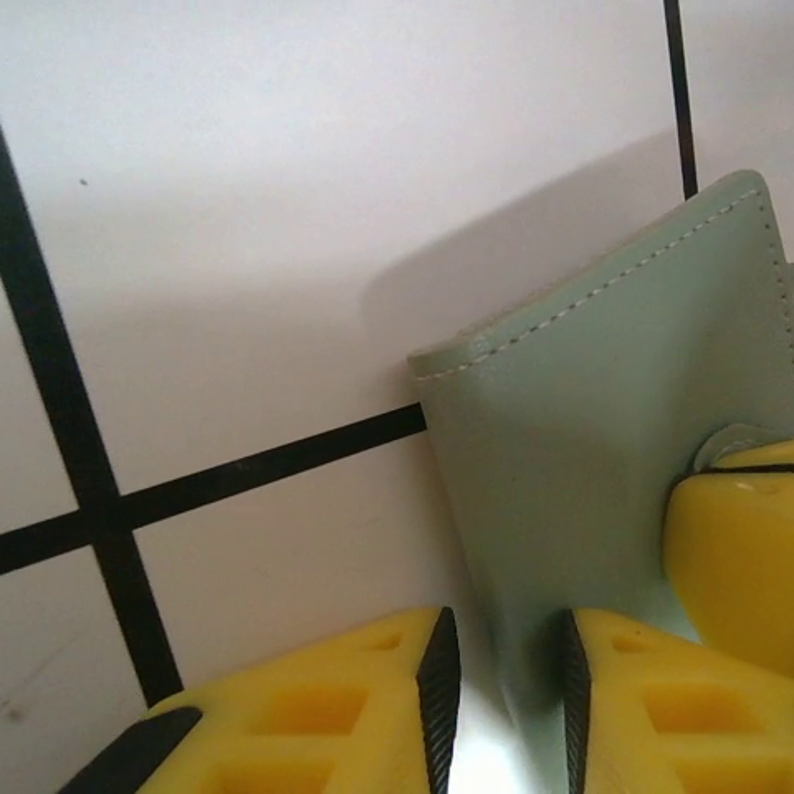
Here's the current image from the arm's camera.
Q: Gripper needs to go left or right to reach the card holder located at <616, 381>?
A: right
Q: up or down, tool frame, gripper line to the card holder located at <616, 381>, how far
Measure in centimetres. Number only. Count up as positive.
A: 3.4
Q: Still short of the card holder located at <616, 381> after the jaws advance 3 centimeters straight ahead? Yes or no?
A: no
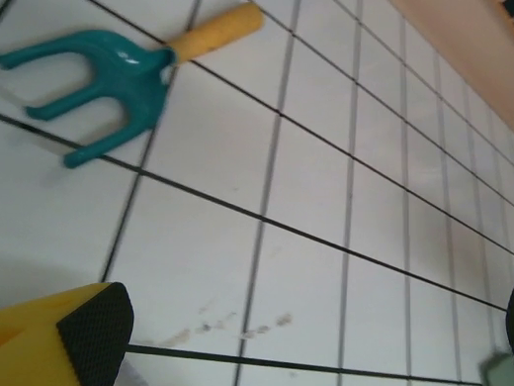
Q: Gripper needs to go left or right to reach the hand fork located at <98, 87>?
A: left
Q: up or down, tool frame, gripper line to the hand fork located at <98, 87>, how far
Measure in centimetres. Number only. Positive means up.
A: 0.6
Q: Still short of the hand fork located at <98, 87> after the jaws advance 22 centimeters straight ahead? Yes or no?
A: no
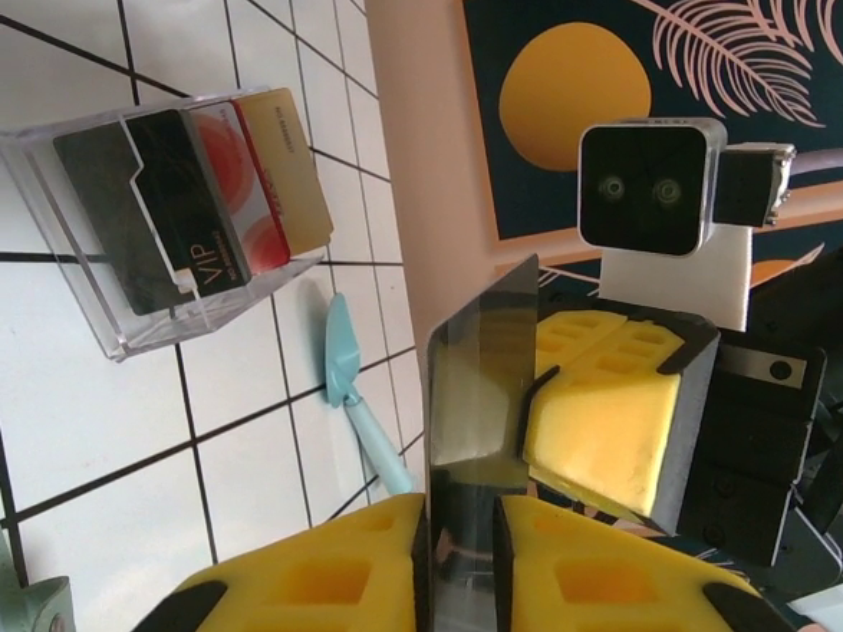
Q: Gripper needs to go left or right to reach the teal trowel located at <341, 359>?
A: left
Q: Still short of the teal trowel located at <341, 359> after the jaws advance 26 centimeters straight ahead? Yes or no?
A: yes
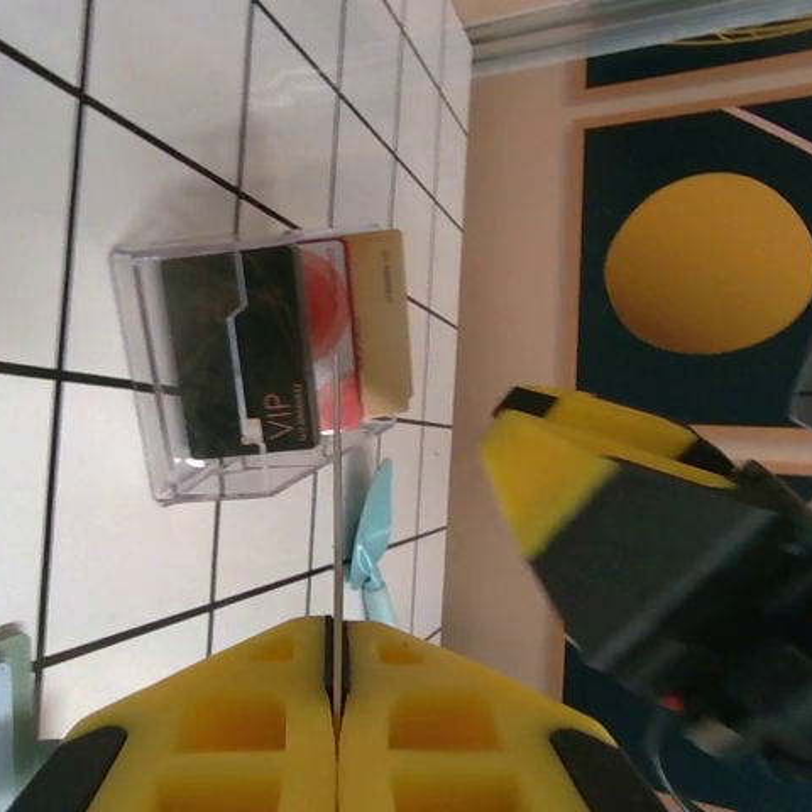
Q: Gripper needs to go left or right to reach the credit cards located at <234, 354>?
A: left
Q: Still short of the credit cards located at <234, 354> after the jaws advance 9 centimeters straight ahead? Yes or no?
A: yes
